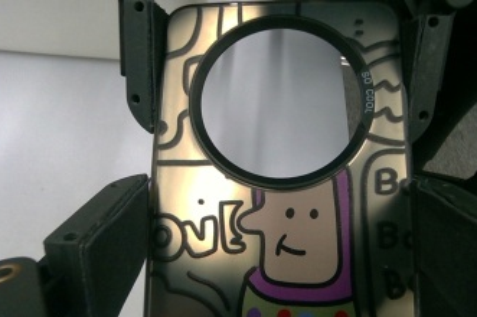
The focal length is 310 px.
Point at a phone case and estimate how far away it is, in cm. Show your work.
Location: (257, 281)
Edges: (153, 174), (408, 172)
Span in pixels = sqrt((408 - 153)**2 + (174 - 172)**2) = 255 px
Physical span ~ 7.1 cm
Depth = focal length * physical span / span in pixels = 310 * 7.1 / 255 = 8.6 cm
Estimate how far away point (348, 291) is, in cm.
8.0
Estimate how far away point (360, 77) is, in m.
0.091
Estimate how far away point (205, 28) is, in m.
0.095
